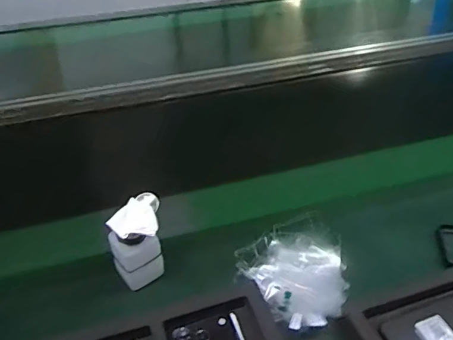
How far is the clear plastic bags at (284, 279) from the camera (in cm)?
61.4
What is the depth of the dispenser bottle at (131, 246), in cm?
59.6
